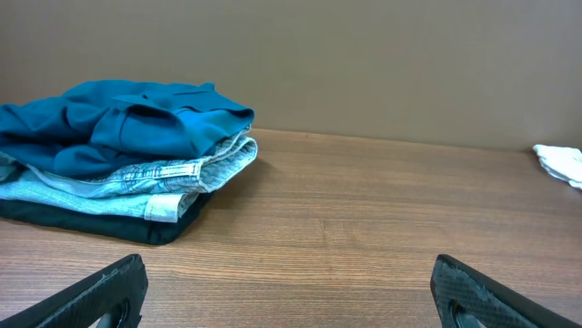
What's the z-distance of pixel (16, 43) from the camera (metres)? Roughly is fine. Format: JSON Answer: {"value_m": 0.52}
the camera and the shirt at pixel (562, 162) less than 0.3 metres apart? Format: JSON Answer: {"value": false}
